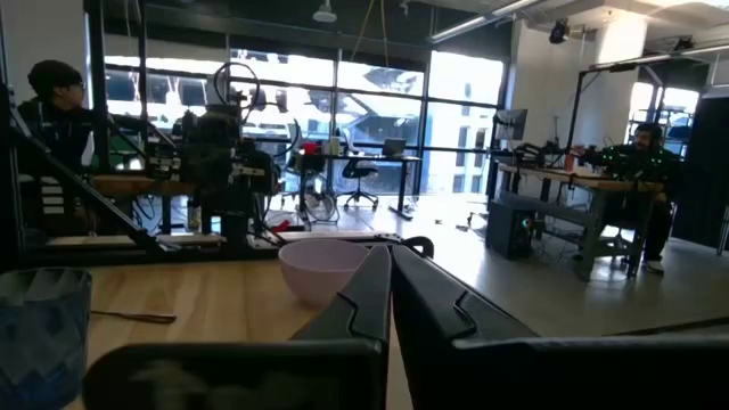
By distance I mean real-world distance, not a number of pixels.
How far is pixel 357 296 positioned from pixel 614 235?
393.9 cm

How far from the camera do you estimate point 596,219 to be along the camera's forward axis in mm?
3031

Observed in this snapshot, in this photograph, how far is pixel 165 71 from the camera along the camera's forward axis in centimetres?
403.8

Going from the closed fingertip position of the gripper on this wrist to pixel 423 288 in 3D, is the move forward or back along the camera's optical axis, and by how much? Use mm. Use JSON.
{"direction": "back", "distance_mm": 27}

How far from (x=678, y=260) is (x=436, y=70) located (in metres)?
3.466

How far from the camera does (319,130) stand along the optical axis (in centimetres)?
476.1

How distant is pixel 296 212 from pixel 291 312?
3.792 metres

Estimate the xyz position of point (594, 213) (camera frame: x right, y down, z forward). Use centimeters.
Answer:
(191.0, 9.0, 305.2)

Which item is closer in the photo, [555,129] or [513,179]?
[513,179]

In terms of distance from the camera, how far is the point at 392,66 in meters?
4.810

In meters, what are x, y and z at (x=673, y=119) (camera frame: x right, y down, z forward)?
(3.637, -0.978, 4.304)

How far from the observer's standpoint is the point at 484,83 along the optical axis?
509.4cm

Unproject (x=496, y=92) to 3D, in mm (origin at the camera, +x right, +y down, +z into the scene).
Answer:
(1846, -1524, 5145)

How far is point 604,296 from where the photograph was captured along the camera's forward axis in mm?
2806

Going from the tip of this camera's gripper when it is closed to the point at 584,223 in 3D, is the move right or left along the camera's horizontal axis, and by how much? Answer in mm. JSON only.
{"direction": "right", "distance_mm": 1858}

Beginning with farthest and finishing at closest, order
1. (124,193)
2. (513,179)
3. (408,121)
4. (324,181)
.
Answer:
(408,121), (324,181), (513,179), (124,193)

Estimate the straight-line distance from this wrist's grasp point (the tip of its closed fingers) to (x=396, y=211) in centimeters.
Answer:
483.1

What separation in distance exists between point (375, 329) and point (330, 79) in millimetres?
4893

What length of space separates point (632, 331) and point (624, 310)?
0.323 metres

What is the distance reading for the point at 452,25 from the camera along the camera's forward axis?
15.854ft

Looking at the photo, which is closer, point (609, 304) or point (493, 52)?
point (609, 304)

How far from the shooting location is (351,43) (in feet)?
15.121

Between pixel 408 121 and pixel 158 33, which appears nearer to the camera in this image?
pixel 158 33

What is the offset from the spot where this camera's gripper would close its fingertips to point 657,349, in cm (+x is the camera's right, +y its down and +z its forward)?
(1.9, -0.4, -7.2)

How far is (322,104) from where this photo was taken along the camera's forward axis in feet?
15.465

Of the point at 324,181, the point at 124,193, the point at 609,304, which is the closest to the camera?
the point at 124,193

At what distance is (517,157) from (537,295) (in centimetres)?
157.0
